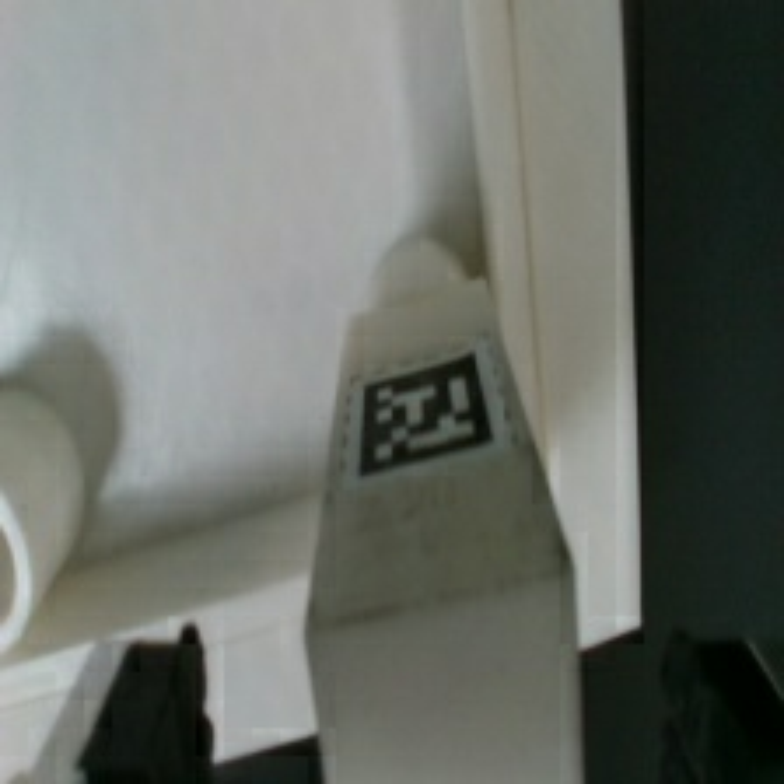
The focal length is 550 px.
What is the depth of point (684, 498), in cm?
16.1
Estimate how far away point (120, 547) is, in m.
0.159
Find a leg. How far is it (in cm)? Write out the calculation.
Position in the image: (439, 526)
Edge pixels: (323, 512), (554, 512)
Size in pixels = 554 - 323 = 231 px
True size ~ 3.0 cm
Depth = focal length * true size / size in pixels = 550 * 3.0 / 231 = 7.1 cm
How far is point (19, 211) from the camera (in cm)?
13.9
